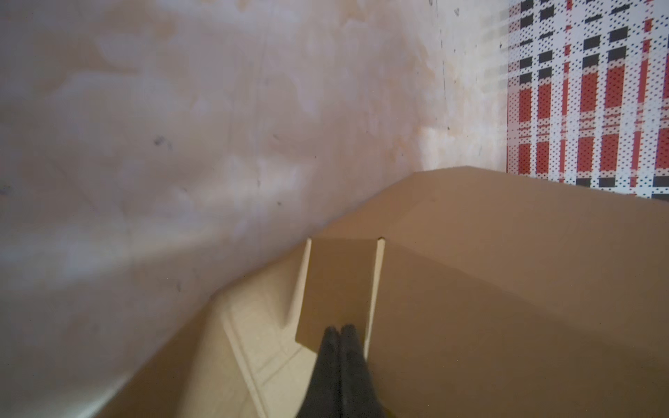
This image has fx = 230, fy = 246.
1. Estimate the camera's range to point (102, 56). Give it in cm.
8.0cm
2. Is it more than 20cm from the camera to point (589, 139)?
yes
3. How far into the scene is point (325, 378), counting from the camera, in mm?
67mm
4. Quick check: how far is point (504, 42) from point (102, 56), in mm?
618mm
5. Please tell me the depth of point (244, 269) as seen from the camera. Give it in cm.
11.9cm
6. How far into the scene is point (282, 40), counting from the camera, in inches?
5.0in
